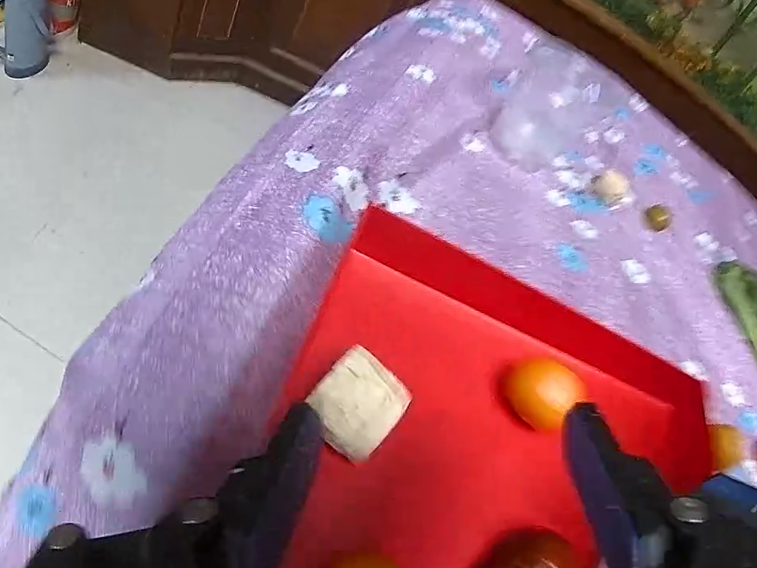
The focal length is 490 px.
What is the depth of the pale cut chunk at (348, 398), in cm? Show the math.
Physical span: about 3.1 cm
Edges: (323, 377), (390, 433)
Span in pixels = sqrt((390 - 323)^2 + (433 - 377)^2) = 87 px
Depth = focal length * physical span / span in pixels = 490 * 3.1 / 87 = 17.5 cm
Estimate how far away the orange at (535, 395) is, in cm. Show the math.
Physical span: about 3.3 cm
Edges: (517, 416), (564, 365)
Span in pixels = sqrt((564 - 517)^2 + (416 - 365)^2) = 69 px
Depth = focal length * physical span / span in pixels = 490 * 3.3 / 69 = 23.4 cm
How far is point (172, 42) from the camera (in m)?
1.148
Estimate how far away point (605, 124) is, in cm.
52.0
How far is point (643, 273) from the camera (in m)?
0.380
